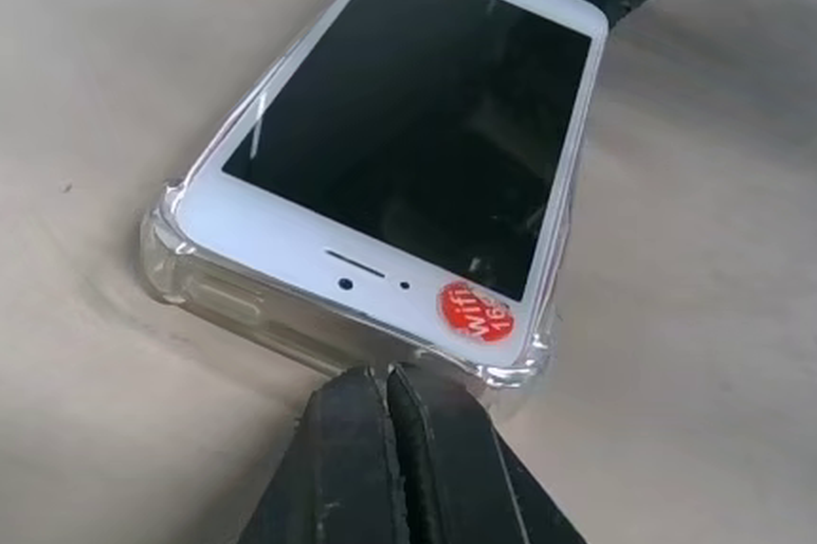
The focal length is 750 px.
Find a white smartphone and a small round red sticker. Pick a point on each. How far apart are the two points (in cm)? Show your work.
White smartphone: at (414, 207), depth ≈ 12.1 cm
Small round red sticker: at (472, 313), depth ≈ 11.4 cm
Gap across the image ≈ 1.9 cm
Depth gap = 12.1 - 11.4 = 0.7 cm
Distance = √(gap across the image² + depth gap²) = √(1.9² + 0.7²) = 2.0 cm
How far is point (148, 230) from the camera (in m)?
0.108
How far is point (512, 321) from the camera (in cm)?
11.5
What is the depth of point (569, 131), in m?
0.145
